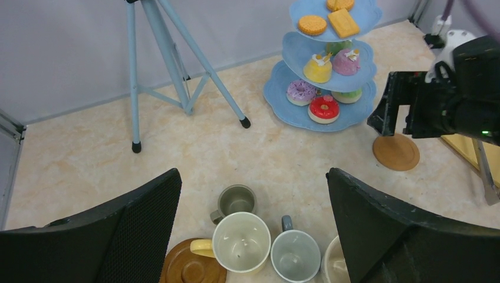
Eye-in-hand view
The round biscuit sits 0.43 m from the camera.
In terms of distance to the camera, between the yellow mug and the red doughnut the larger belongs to the red doughnut.
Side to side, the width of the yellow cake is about 0.05 m.
